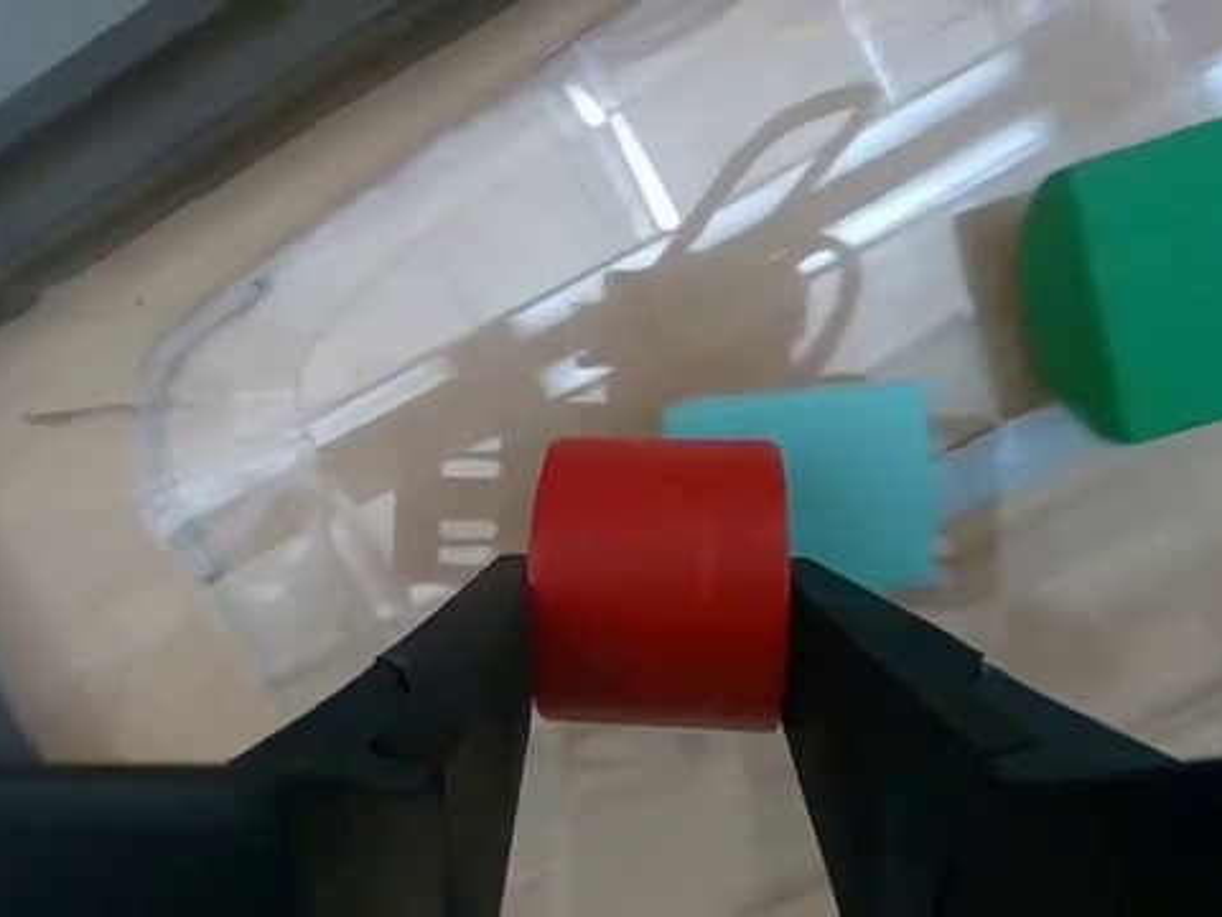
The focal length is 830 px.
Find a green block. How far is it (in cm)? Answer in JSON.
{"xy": [1185, 263], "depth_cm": 10.7}
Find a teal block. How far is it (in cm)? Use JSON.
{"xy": [836, 472], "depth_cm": 11.6}
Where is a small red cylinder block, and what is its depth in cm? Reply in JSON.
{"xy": [660, 584], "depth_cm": 9.3}
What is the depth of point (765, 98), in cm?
13.1
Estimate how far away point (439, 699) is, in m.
0.068
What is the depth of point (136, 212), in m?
0.139
